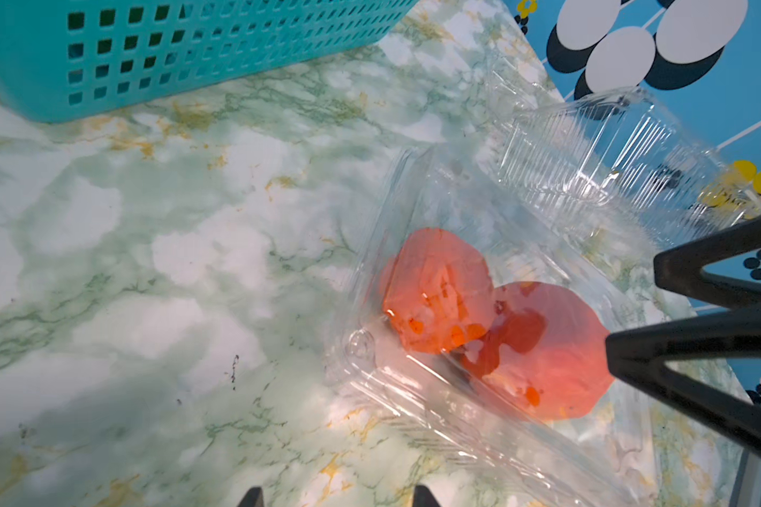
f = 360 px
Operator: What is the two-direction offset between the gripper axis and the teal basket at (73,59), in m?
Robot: 0.099 meters left, 0.103 meters up
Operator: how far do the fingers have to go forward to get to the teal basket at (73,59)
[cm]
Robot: ~9.9 centimeters
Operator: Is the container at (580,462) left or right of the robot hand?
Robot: right
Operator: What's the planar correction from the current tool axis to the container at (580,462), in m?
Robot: 0.177 meters right, 0.125 meters down
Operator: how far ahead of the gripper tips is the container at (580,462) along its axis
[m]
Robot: ~0.118 meters
